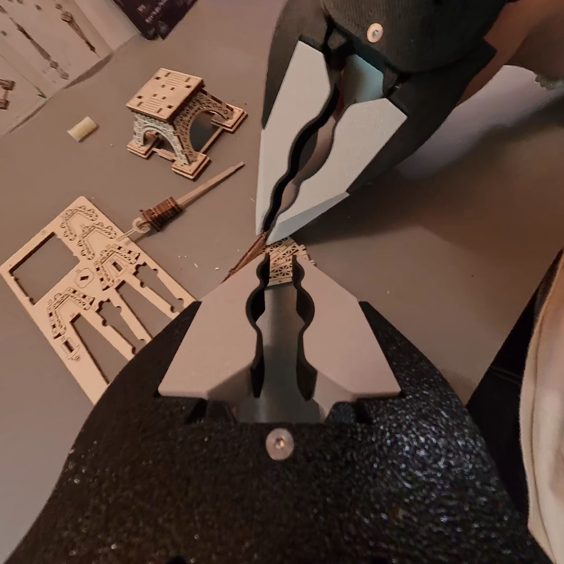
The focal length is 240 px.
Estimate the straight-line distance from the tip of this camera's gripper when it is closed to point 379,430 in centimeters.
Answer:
11.2

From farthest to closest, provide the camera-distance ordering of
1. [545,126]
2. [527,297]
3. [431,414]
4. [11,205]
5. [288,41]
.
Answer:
[11,205] > [545,126] > [527,297] > [288,41] > [431,414]

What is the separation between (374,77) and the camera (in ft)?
0.393

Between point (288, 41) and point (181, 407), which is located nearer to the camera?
point (181, 407)

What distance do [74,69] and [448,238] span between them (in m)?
0.417

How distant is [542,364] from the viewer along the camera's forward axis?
0.532ft

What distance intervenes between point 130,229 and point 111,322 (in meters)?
0.071

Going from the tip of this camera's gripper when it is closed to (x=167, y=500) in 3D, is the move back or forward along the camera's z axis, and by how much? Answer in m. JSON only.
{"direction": "back", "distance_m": 0.110}

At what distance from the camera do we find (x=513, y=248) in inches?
5.92

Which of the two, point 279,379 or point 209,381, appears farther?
point 279,379

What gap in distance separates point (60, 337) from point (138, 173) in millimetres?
149

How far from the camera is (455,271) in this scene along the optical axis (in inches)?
5.93

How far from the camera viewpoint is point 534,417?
0.516 feet

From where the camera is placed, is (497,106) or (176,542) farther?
(497,106)

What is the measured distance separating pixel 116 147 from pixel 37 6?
0.530 ft

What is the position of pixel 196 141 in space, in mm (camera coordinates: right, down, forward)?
(-79, -130, 218)

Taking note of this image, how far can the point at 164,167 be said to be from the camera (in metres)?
0.213

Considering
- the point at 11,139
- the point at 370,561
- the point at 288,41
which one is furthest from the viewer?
the point at 11,139

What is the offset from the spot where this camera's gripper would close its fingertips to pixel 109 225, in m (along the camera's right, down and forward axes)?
(-0.144, -0.032, 0.044)

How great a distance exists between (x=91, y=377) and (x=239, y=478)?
166 mm

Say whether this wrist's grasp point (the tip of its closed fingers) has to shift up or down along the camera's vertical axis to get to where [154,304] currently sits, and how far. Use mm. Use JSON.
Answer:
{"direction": "down", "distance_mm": 30}

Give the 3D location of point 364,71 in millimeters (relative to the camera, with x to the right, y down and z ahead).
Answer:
(42, -107, 121)

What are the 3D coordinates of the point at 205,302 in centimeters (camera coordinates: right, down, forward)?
(-3.1, 0.8, 9.6)

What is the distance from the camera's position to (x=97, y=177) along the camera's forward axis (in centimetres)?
22.0

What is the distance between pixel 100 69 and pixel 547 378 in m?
0.510

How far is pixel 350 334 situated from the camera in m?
0.082

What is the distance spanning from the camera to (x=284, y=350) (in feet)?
0.490
